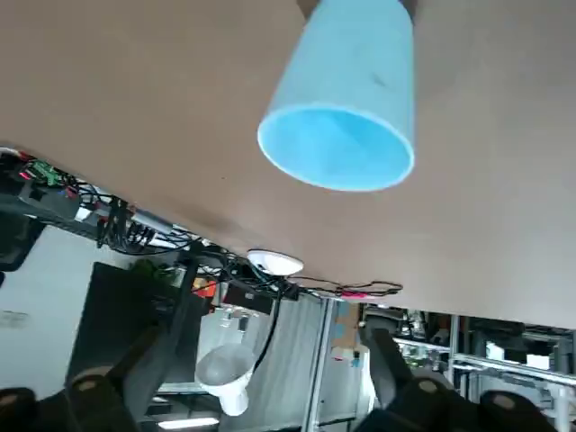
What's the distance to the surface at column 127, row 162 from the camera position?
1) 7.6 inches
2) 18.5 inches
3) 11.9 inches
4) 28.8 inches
2) 18.5 inches

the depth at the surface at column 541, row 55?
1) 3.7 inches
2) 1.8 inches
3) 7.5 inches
3) 7.5 inches

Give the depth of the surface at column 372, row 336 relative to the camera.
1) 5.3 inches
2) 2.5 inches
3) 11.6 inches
1) 5.3 inches

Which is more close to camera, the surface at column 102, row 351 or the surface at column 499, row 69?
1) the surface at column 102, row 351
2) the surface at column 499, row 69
2) the surface at column 499, row 69

